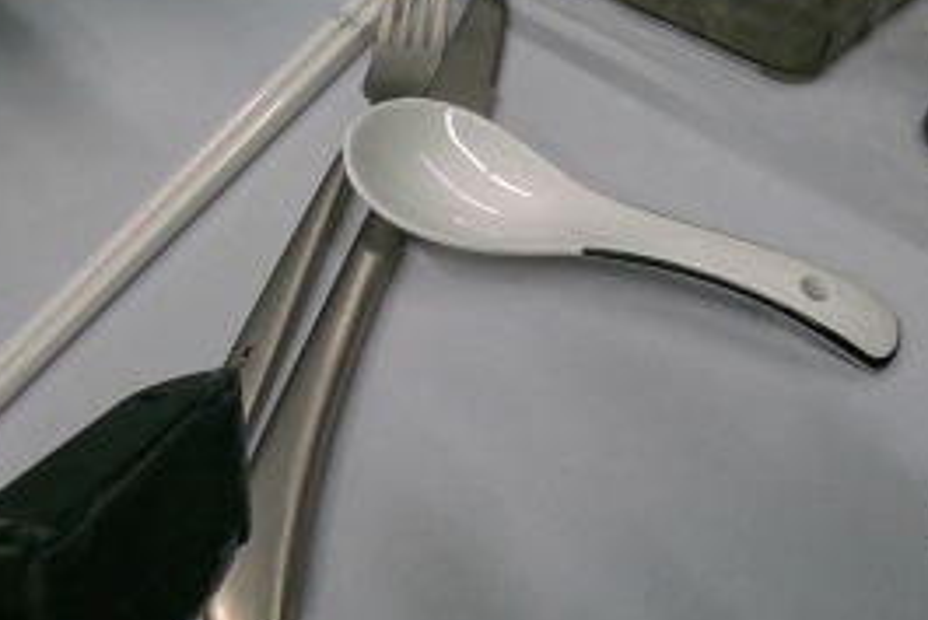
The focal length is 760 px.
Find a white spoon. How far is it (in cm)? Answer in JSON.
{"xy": [453, 180], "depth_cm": 19.5}
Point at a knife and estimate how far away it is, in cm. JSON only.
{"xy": [253, 607], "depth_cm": 14.1}
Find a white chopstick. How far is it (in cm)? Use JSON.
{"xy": [341, 40], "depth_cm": 25.6}
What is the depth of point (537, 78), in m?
0.23
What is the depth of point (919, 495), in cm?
14.1
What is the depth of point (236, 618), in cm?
14.0
